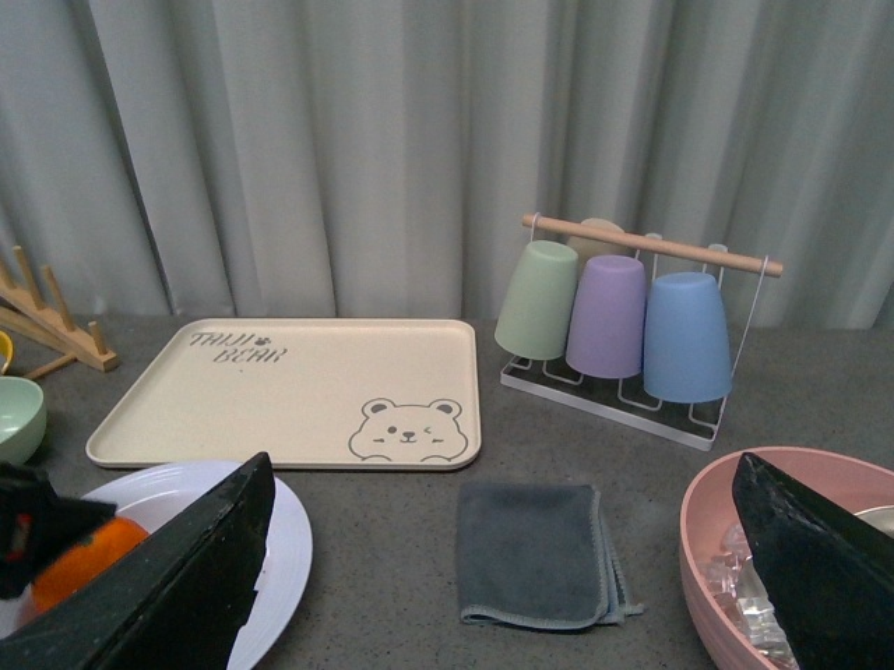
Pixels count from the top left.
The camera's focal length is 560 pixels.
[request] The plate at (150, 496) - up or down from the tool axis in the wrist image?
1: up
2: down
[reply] 2
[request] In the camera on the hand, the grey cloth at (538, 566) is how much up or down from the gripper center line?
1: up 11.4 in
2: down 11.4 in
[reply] 2
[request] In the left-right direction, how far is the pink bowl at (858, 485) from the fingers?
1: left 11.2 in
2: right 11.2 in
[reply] 2
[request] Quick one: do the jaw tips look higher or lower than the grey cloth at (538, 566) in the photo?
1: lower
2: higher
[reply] 2
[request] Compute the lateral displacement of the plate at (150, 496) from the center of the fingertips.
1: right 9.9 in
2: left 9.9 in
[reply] 2
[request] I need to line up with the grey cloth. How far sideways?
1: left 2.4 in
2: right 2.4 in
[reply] 2
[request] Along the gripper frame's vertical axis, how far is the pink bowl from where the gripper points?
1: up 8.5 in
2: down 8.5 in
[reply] 2
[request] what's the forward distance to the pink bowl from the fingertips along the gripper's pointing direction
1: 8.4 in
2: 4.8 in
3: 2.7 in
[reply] 1
